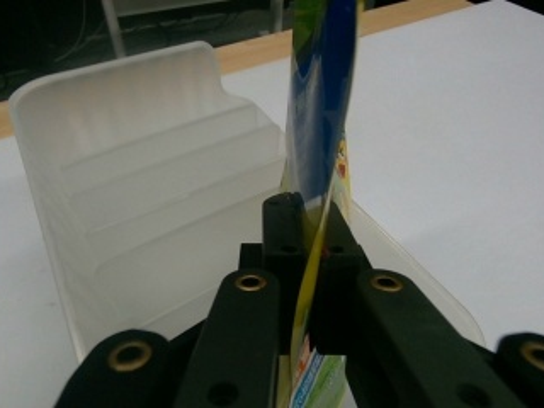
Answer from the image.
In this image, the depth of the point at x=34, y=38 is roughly 1405 millimetres.
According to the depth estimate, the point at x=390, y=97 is 370 millimetres from the camera.
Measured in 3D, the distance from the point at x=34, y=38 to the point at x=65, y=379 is 1648 millimetres.
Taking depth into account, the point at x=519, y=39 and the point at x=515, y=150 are 240 millimetres apart.
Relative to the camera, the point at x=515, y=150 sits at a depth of 326 millimetres.
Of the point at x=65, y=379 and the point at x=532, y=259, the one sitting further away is the point at x=532, y=259.
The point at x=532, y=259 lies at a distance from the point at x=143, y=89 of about 279 millimetres.
